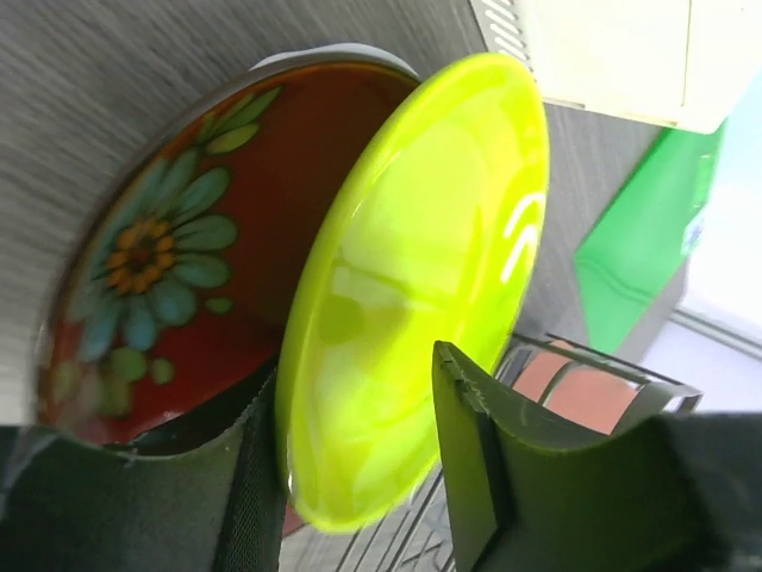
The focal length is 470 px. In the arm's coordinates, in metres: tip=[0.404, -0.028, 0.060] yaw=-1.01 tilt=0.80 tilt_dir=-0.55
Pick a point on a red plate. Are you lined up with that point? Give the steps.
Red plate: at (155, 250)
Going straight down, the gripper lands at: (369, 344)
Error right in the image ≈ -0.052 m
Error up in the image ≈ 0.047 m
Image right, in the arm's axes = (cos(yaw), sin(yaw)) = (cos(-1.01), sin(-1.01)) = (0.532, -0.847)
Image up, in the arm's axes = (-sin(yaw), cos(yaw)) = (0.847, 0.532)
Move = error right × image right + error up × image up = -0.052 × (0.532, -0.847) + 0.047 × (0.847, 0.532) = (0.012, 0.069) m
New position = tip + move = (0.404, -0.028) + (0.012, 0.069) = (0.416, 0.041) m
Length of the move = √(0.012² + 0.069²) = 0.070 m
Lined up (within 0.02 m)? 0.070 ≥ 0.02, so no
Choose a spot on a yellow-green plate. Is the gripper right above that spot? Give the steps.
Yellow-green plate: at (417, 237)
Going straight down, the gripper lands at: (369, 344)
Error right in the image ≈ 0.023 m
Error up in the image ≈ 0.029 m
Image right, in the arm's axes = (cos(yaw), sin(yaw)) = (cos(-1.01), sin(-1.01)) = (0.532, -0.847)
Image up, in the arm's axes = (-sin(yaw), cos(yaw)) = (0.847, 0.532)
Move = error right × image right + error up × image up = 0.023 × (0.532, -0.847) + 0.029 × (0.847, 0.532) = (0.037, -0.004) m
New position = tip + move = (0.404, -0.028) + (0.037, -0.004) = (0.441, -0.032) m
Length of the move = √(0.037² + (-0.004)²) = 0.037 m
Lined up (within 0.02 m)? 0.037 ≥ 0.02, so no
